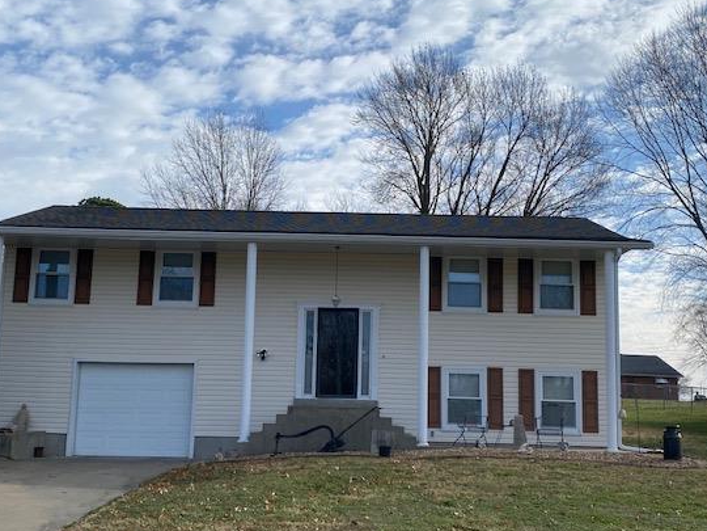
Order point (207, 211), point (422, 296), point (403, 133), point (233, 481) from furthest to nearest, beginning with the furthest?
point (403, 133) → point (207, 211) → point (422, 296) → point (233, 481)

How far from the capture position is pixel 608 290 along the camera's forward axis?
1779 centimetres

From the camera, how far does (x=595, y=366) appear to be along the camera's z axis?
1810 centimetres

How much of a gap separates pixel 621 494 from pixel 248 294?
27.6 feet

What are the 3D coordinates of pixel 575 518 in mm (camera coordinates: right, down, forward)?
(2739, 3119, 10278)

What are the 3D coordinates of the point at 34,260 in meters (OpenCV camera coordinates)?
(-7.01, -0.11, 18.31)

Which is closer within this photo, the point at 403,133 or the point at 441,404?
the point at 441,404

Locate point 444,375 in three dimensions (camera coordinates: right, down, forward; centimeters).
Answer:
(197, 238, 1805)

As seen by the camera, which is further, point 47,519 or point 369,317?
point 369,317

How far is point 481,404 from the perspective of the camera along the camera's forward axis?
17952 millimetres

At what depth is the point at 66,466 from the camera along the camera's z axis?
1549 centimetres

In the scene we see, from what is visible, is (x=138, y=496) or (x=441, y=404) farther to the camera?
(x=441, y=404)

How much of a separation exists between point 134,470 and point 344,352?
5224 millimetres

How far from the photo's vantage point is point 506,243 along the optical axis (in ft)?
56.4

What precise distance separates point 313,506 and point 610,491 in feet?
14.6

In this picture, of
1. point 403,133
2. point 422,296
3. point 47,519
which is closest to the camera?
point 47,519

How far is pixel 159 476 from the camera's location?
13.7 metres

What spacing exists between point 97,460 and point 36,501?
19.1 ft

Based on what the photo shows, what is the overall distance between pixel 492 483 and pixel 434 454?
9.17ft

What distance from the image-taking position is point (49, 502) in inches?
434

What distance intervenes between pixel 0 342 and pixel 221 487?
28.0 ft

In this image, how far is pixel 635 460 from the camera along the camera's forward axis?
1486 centimetres

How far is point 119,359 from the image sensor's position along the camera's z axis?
17988 mm
